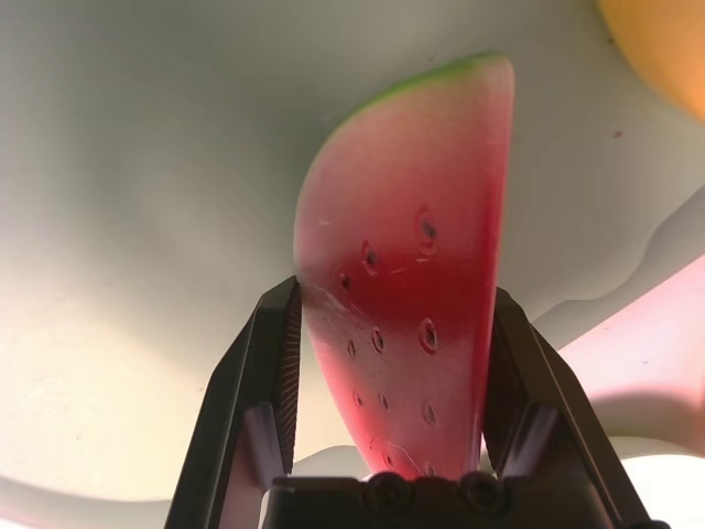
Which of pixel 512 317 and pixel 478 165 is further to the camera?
pixel 512 317

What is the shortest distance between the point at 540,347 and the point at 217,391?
2.59 inches

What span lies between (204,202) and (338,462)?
4.28 inches

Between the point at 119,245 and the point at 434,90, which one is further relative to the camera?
the point at 119,245

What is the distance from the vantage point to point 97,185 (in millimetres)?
113

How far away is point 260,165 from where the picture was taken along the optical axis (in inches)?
4.63

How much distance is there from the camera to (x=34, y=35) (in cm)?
9.6

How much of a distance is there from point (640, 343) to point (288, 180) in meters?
0.150

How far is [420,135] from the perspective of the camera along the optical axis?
7.6 cm

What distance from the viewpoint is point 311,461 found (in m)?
0.164

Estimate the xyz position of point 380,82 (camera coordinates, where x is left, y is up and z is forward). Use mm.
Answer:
(-9, 47, 112)

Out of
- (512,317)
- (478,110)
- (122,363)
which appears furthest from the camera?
(122,363)

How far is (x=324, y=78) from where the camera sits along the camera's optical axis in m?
0.110

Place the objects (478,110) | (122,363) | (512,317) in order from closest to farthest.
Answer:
(478,110), (512,317), (122,363)

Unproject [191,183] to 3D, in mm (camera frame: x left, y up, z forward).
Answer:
(42, 22, 117)

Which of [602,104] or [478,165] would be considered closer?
[478,165]

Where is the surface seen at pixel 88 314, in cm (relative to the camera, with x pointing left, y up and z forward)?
(7.7, -1.5, 12.8)

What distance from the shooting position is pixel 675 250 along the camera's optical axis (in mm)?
151

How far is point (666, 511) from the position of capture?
205 mm

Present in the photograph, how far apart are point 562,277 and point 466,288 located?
89 millimetres

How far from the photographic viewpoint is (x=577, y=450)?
0.231ft

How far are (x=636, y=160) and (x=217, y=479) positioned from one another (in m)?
0.144

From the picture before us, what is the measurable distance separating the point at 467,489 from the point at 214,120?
9.9 cm
